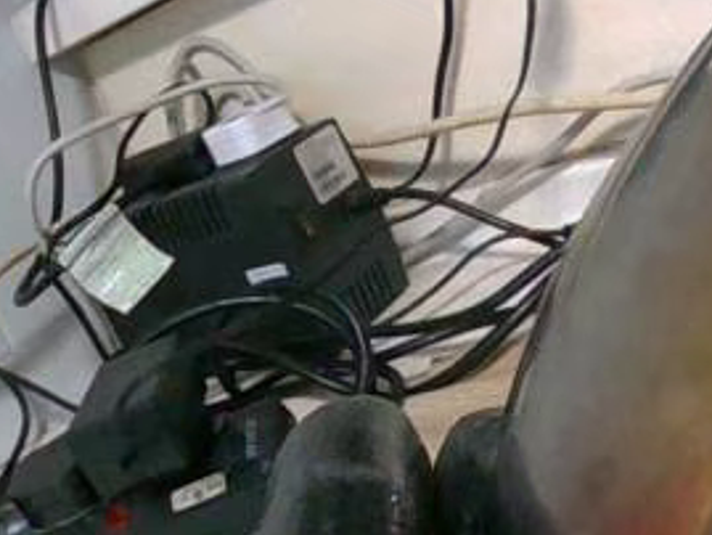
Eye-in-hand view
Tell me how far into the scene point <292, 364> sits, measured from the camera.
Answer:
About 47.8 cm from the camera.
Tell me how far into the scene point <311, 279> sits, measured from the camera.
Answer:
About 54.5 cm from the camera.
Tell me how far into the scene point <694, 438> sits, measured from the camera.
Answer:
About 6.6 cm from the camera.
Tell me how far into the scene point <3, 340> sits, measured from the camera.
Answer:
About 64.5 cm from the camera.
Tell me how far into the scene point <72, 123> sits, measured from the camera.
Answer:
About 72.8 cm from the camera.
